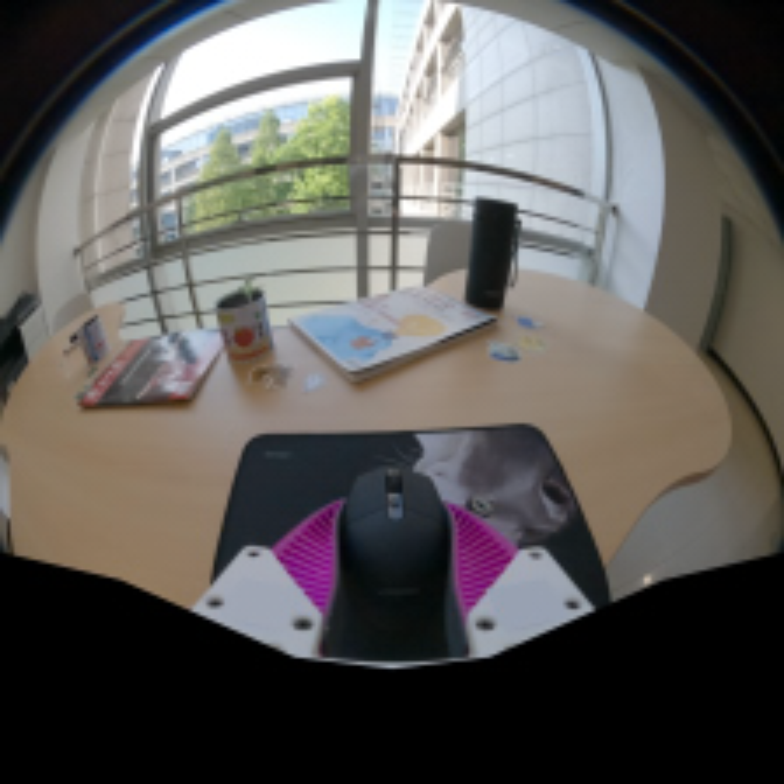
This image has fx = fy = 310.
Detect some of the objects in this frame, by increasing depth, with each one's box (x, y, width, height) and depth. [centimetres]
black mouse pad: [214, 424, 395, 185], 24.8 cm
small sticker: [248, 364, 46, 24], 36.3 cm
red magazine: [80, 329, 144, 81], 36.6 cm
white book: [290, 287, 207, 95], 42.1 cm
small sticker: [486, 343, 36, 17], 42.4 cm
small sticker: [518, 336, 28, 18], 44.7 cm
black cylindrical speaker: [466, 200, 52, 108], 45.0 cm
gray chair: [424, 220, 48, 64], 113.4 cm

